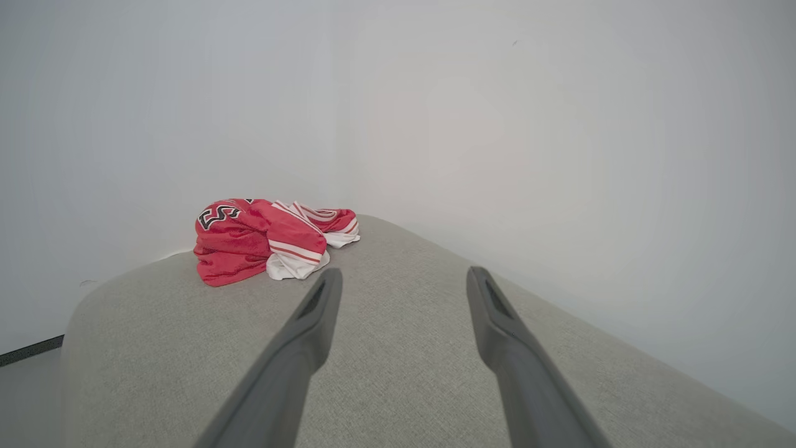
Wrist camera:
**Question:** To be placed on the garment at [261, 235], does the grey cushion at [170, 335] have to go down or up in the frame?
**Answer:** up

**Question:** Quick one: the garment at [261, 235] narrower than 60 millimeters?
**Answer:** No.

